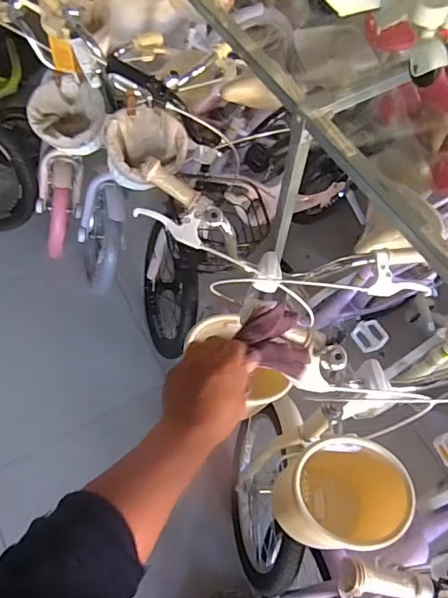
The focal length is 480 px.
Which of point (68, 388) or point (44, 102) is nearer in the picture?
point (44, 102)

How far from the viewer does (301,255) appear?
1710 millimetres

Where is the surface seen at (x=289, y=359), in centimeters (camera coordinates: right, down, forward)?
(8.4, 7.7, 61.3)

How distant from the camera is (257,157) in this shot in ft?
5.130

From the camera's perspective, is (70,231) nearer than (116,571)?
No

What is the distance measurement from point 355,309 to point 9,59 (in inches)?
72.18

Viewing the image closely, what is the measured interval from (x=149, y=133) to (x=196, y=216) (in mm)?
563

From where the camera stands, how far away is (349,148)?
2.245ft

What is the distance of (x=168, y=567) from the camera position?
1.279 m

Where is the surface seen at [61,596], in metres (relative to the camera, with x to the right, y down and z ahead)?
(-0.119, 0.218, 0.352)

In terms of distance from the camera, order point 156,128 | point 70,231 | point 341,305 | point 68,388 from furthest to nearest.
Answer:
point 68,388, point 70,231, point 341,305, point 156,128

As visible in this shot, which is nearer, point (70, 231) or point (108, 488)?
point (108, 488)

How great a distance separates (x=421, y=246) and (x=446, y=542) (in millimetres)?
827

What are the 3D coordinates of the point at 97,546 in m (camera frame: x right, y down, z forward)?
(-0.102, 0.199, 0.387)

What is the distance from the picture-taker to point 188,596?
1.269 meters

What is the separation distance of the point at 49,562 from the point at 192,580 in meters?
1.084

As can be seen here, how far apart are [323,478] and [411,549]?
0.279m

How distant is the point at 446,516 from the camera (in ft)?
3.613

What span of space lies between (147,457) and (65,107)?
1.150 m

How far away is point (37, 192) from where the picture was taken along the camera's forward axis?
1.607m

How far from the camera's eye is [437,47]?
70.1cm

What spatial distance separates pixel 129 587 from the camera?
0.403 m

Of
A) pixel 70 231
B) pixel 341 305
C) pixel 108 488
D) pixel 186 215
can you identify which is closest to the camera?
pixel 108 488
